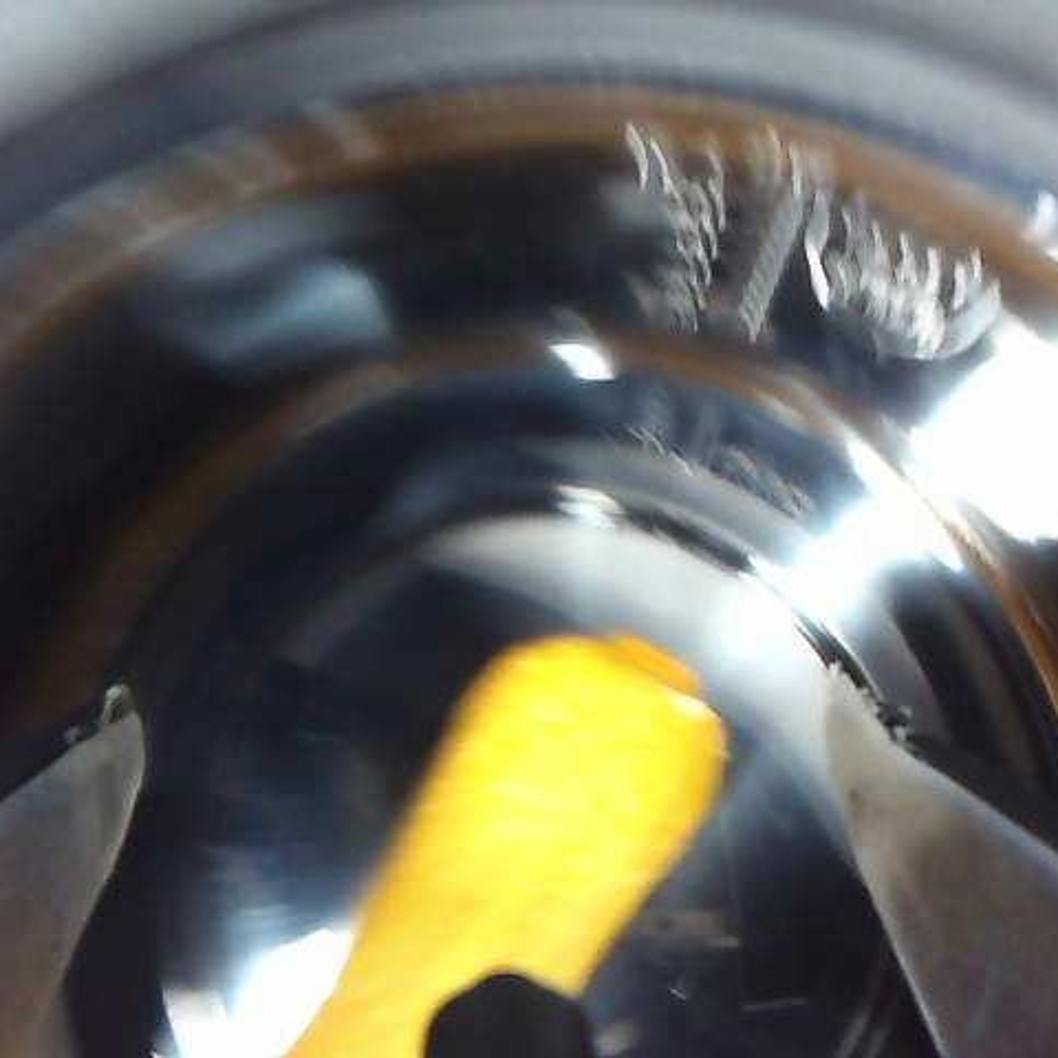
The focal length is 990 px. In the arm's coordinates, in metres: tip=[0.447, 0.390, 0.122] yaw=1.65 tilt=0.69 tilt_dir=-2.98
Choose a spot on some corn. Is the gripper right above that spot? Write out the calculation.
Corn: at (543, 836)
Going straight down, the gripper lands at: (497, 733)
Offset right in the image ≈ 0.007 m
Offset up in the image ≈ -0.015 m
Image right, in the arm's axes = (cos(yaw), sin(yaw)) = (cos(1.65), sin(1.65)) = (-0.079, 0.997)
Image up, in the arm's axes = (-sin(yaw), cos(yaw)) = (-0.997, -0.079)
Move = offset right × image right + offset up × image up = 0.007 × (-0.079, 0.997) + (-0.015) × (-0.997, -0.079) = (0.014, 0.008) m
Goal = tip + move = (0.447, 0.390) + (0.014, 0.008) = (0.461, 0.398) m
Distance to move = √(0.014² + 0.008²) = 0.016 m
Lined up (within 0.02 m)? 0.016 < 0.02, so yes
